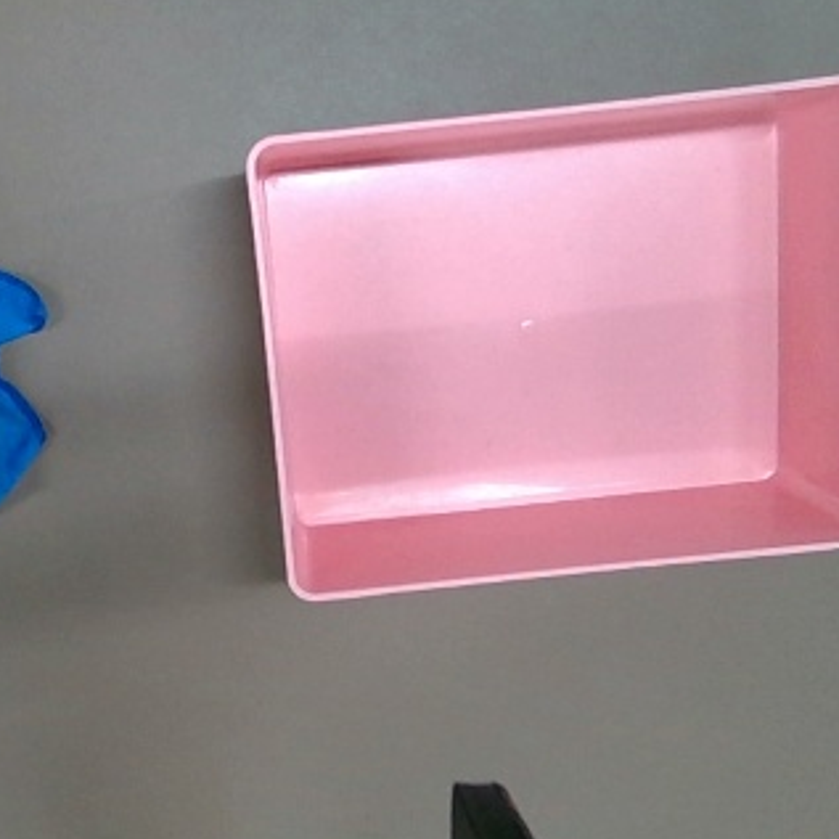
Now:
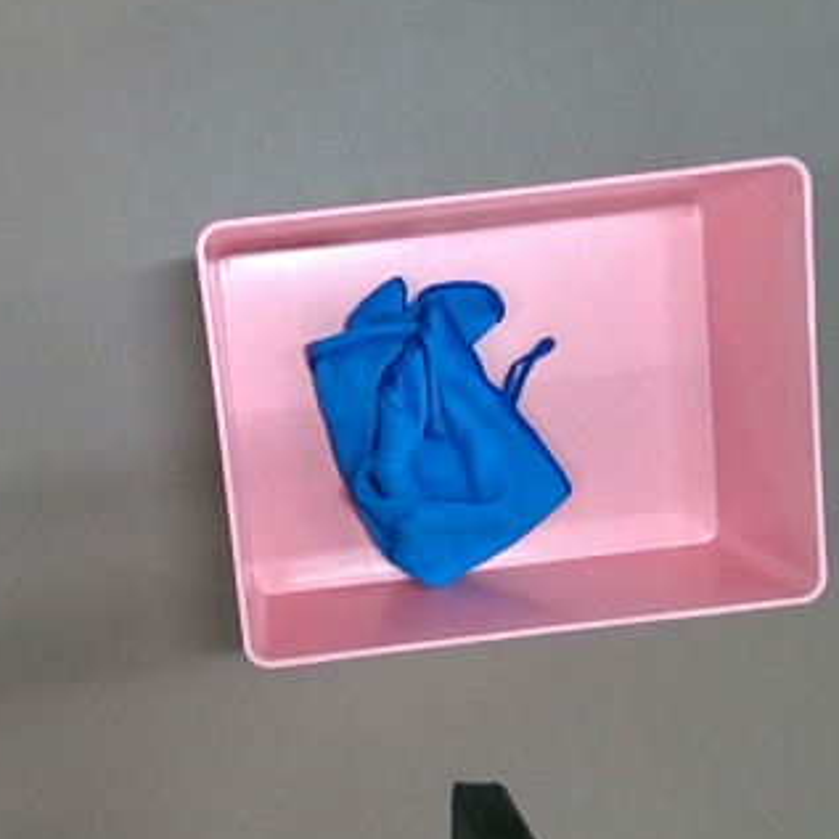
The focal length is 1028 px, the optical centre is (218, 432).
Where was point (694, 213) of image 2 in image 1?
[771, 132]
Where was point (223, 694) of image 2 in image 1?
[265, 626]
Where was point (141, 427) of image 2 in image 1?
[182, 352]
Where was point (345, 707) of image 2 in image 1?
[385, 641]
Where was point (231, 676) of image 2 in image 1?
[274, 607]
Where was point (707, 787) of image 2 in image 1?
[753, 728]
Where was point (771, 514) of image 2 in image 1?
[838, 453]
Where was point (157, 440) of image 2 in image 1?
[199, 366]
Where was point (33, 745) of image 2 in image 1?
[69, 672]
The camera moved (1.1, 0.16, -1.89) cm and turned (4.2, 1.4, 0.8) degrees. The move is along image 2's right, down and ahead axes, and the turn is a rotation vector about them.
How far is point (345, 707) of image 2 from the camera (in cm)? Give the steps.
Match in image 1: (385, 641)
Lens distortion: small
Without the rotation = (385, 641) rotated by (-4.2, -1.4, -0.8) degrees = (366, 718)
Disparity in x = 366 - 345 = 21 px
Pixels from centre = 366 - 218 = 148 px
Depth = (focal length · move right - pixels from centre · move ahead) / disparity = (1028 · 1.1 - 148 · (-1.89)) / 21 = (1130.8 - (-279.72)) / 21 = 1410.52 / 21 = 67.2 cm
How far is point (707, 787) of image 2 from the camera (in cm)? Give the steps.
Match in image 1: (753, 728)
Lens distortion: small
Without the rotation = (753, 728) rotated by (-4.2, -1.4, -0.8) degrees = (738, 800)
Disparity in x = 738 - 707 = 31 px
Pixels from centre = 738 - 218 = 520 px
Depth = (focal length · move right - pixels from centre · move ahead) / disparity = (1028 · 1.1 - 520 · (-1.89)) / 31 = (1130.8 - (-982.8)) / 31 = 2113.6 / 31 = 68.2 cm
